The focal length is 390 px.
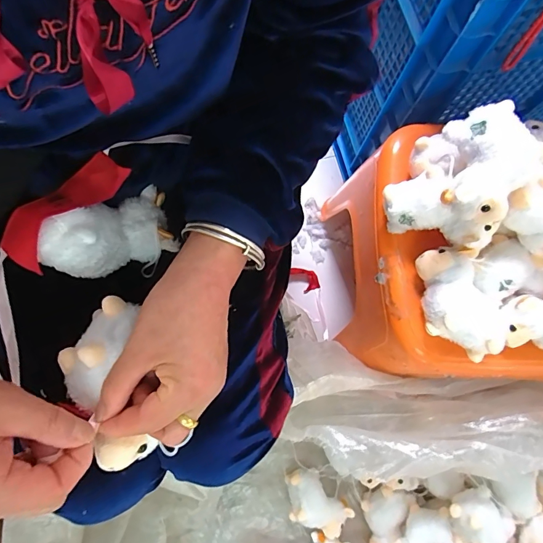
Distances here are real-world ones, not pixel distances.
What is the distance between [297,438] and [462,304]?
0.300m

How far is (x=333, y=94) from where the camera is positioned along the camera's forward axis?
29.6 centimetres

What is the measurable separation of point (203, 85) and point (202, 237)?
0.118m

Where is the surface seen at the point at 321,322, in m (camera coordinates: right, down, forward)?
(0.100, 0.101, 0.791)

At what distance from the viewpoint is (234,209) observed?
28.2 cm

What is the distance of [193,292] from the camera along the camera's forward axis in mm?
270

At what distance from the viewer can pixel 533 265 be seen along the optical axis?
0.460 meters

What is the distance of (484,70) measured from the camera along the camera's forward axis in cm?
50.3

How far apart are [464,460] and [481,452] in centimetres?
2.5

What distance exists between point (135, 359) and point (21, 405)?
70mm

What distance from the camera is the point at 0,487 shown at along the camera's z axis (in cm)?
21.8

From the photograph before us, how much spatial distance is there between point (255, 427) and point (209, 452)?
4.2cm

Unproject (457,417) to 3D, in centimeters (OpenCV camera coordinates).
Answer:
(25.9, 20.3, 55.7)

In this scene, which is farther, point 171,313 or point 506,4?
point 506,4

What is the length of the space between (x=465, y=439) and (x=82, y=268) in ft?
1.694

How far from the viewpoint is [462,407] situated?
1.862ft

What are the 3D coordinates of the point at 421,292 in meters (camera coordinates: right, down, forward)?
(0.181, 0.025, 0.479)

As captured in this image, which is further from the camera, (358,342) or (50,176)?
(358,342)

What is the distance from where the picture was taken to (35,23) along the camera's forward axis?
195 mm

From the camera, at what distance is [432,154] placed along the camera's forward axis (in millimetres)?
455

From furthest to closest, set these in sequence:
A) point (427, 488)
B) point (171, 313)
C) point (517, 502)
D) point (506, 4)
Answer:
point (427, 488) > point (517, 502) > point (506, 4) > point (171, 313)

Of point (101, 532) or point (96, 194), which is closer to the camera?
point (96, 194)

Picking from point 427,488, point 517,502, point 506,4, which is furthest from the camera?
point 427,488
